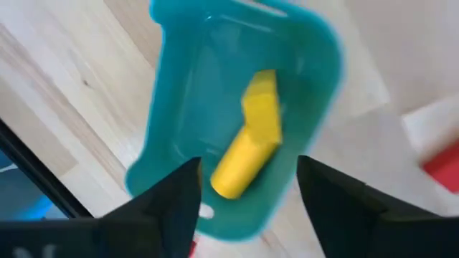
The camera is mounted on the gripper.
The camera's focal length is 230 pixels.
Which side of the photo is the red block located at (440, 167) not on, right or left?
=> left
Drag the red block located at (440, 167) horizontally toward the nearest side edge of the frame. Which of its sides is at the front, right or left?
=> right
